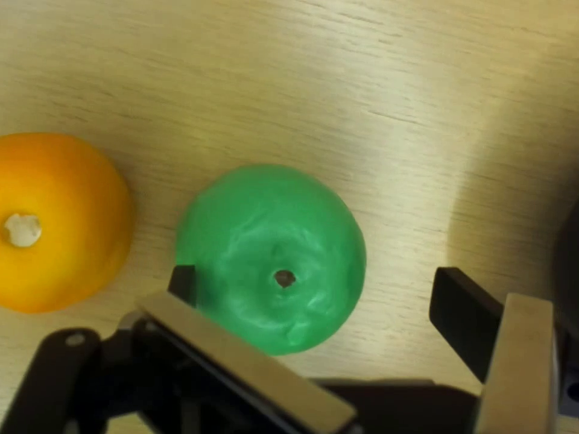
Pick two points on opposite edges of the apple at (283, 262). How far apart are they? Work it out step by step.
Physical size: about 7.6 cm
Endpoints: (191, 203), (354, 308)
Size in the image = sqrt((354 - 191)^2 + (308 - 203)^2) = 194 px
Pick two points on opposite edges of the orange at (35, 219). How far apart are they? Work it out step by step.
Physical size: about 7.2 cm
Endpoints: (35, 133), (35, 311)
Size in the image = 311 - 133 = 178 px
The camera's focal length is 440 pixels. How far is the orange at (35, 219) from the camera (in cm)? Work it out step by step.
Distance from the camera = focal length * physical size / size in the image = 440 * 7.2 / 178 = 17.8 cm
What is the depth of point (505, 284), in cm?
23.6
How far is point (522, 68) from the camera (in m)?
0.22
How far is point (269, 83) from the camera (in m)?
0.22
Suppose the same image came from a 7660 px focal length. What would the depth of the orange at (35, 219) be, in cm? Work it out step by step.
Distance from the camera = focal length * physical size / size in the image = 7660 * 7.2 / 178 = 309.8 cm
